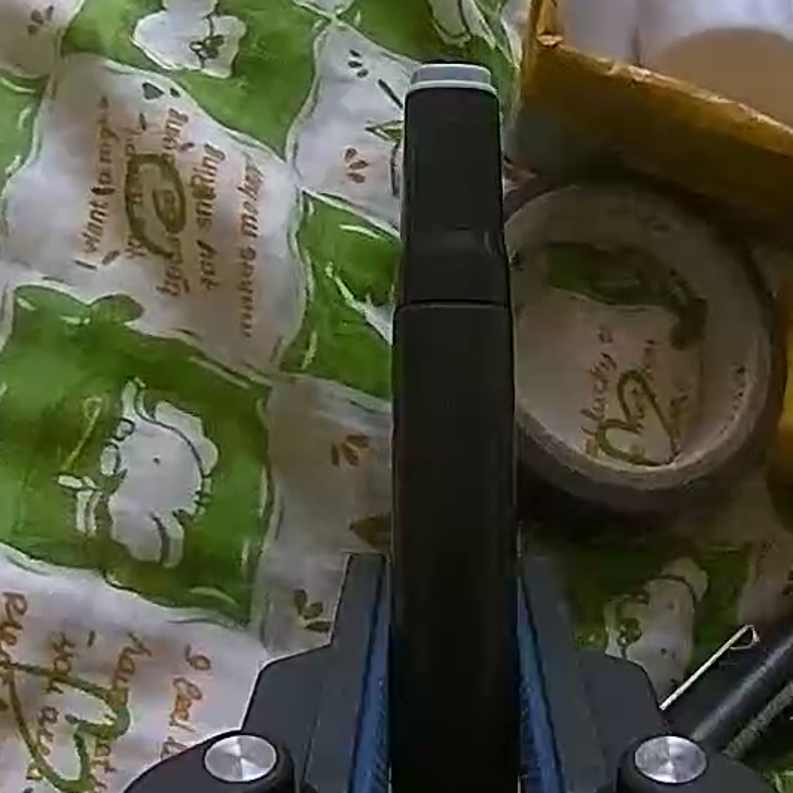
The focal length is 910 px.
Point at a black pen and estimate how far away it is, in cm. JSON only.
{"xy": [769, 679], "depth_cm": 13.1}
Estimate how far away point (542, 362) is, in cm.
15.0
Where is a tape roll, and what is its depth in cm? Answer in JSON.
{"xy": [643, 359], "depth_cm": 15.5}
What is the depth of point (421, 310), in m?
0.111
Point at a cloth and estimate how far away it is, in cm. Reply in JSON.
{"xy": [100, 417], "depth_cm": 12.1}
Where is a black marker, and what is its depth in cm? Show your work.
Pixel: (454, 389)
Opposite edges: (392, 602), (515, 602)
Size in the image = 515 - 392 = 123 px
Physical size ≈ 1.4 cm
Distance = focal length · physical size / size in the image = 910 · 1.4 / 123 = 10.4 cm
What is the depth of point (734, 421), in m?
0.142
